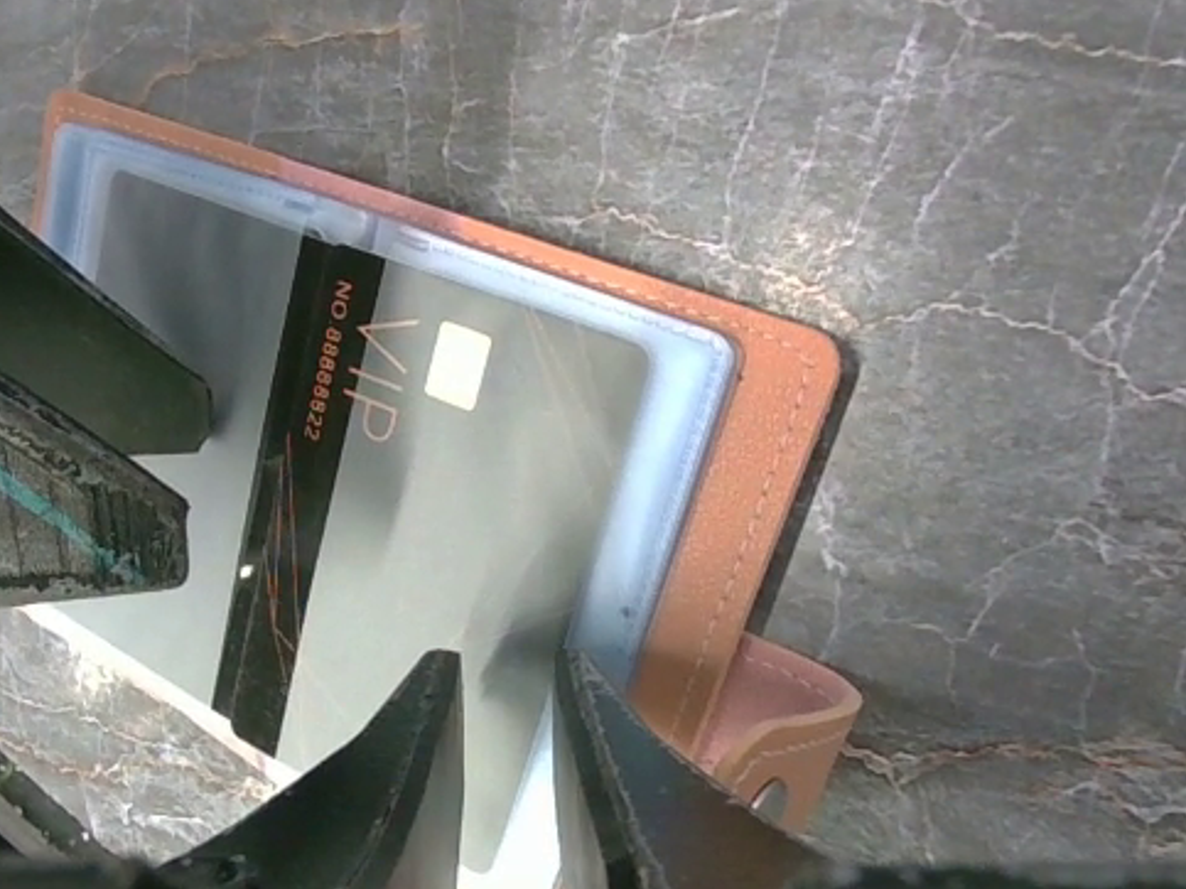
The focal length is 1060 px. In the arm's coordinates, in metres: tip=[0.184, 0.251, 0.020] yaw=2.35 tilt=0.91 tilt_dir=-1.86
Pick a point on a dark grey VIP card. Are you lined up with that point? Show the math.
Dark grey VIP card: pixel (403, 472)
Going straight down, the gripper lands at: (522, 666)
Offset right in the image ≈ -0.021 m
Offset up in the image ≈ 0.027 m
Image right, in the arm's axes = (cos(yaw), sin(yaw)) = (cos(2.35), sin(2.35)) = (-0.703, 0.711)
Image up, in the arm's axes = (-sin(yaw), cos(yaw)) = (-0.711, -0.703)
Move = offset right · image right + offset up · image up = -0.021 · (-0.703, 0.711) + 0.027 · (-0.711, -0.703) = (-0.004, -0.034) m
New position = tip + move = (0.184, 0.251) + (-0.004, -0.034) = (0.180, 0.217) m
Length of the move = √((-0.004)² + (-0.034)²) = 0.034 m
Lined up (within 0.02 m)? 0.034 ≥ 0.02, so no
